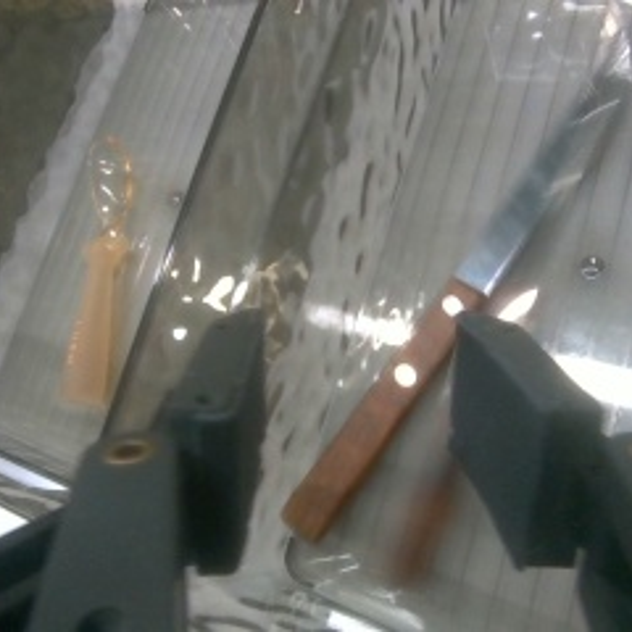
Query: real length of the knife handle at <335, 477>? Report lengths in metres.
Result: 0.102
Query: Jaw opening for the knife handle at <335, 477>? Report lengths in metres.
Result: 0.015
